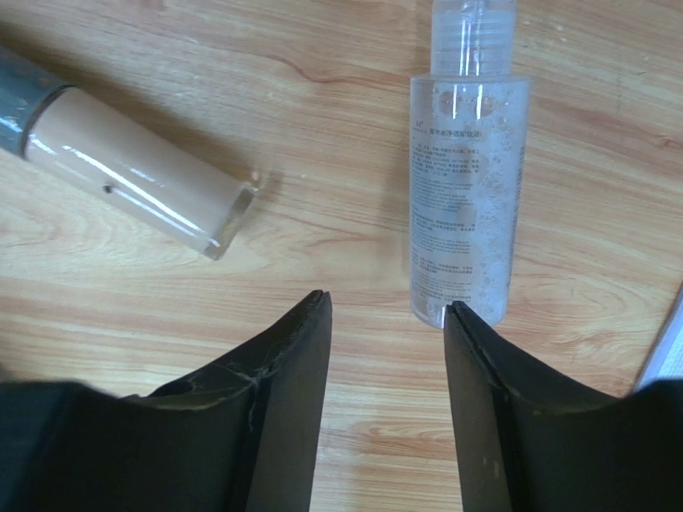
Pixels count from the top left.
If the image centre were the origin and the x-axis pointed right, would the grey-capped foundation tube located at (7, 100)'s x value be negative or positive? Negative.
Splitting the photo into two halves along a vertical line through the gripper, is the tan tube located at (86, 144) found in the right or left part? Left.
